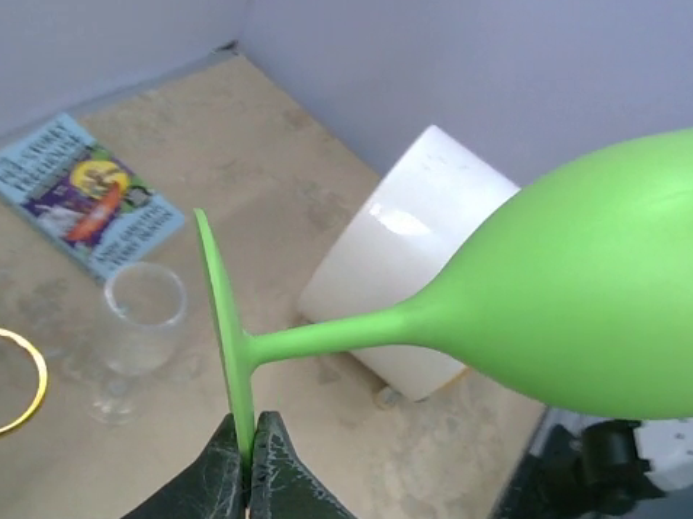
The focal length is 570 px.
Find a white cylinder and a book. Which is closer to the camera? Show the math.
White cylinder: pixel (440, 189), depth: about 50.6 cm
Book: pixel (60, 178), depth: about 63.5 cm
Comparison: 50.6 < 63.5
Answer: white cylinder
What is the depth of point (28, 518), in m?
0.476
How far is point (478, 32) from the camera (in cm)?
72.9
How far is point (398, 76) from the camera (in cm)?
82.2
